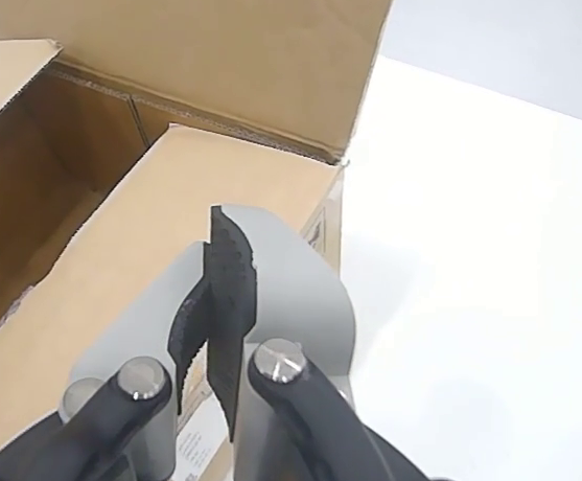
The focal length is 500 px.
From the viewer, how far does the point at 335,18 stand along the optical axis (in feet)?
0.829

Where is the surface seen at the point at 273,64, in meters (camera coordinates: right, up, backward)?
(-0.011, 0.095, -0.274)

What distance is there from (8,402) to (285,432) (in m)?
0.203

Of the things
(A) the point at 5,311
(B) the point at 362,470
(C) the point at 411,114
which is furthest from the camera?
(C) the point at 411,114

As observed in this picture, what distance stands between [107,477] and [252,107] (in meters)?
0.242

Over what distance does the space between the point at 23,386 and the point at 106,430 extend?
7.44 inches

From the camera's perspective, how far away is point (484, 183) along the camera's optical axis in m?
0.451

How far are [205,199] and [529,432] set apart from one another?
26.4cm

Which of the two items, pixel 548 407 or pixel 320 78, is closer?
pixel 320 78

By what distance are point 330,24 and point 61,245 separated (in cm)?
31.9

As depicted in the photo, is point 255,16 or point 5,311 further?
point 5,311

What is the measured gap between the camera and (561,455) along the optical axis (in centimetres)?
33.8

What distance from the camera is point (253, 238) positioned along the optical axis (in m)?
0.109

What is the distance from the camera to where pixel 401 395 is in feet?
1.194

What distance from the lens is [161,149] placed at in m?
0.307

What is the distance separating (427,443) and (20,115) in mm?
410

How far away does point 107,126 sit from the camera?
0.366 meters

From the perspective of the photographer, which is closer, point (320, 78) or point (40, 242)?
point (320, 78)

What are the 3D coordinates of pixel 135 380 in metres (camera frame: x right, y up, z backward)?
(-0.027, -0.024, -0.081)

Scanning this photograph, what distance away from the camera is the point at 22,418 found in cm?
21.6

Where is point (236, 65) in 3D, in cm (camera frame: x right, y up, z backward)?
(-3.3, 9.8, -28.3)

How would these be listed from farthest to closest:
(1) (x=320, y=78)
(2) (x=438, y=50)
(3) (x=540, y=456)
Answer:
(2) (x=438, y=50) > (3) (x=540, y=456) > (1) (x=320, y=78)

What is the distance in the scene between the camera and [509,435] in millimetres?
346
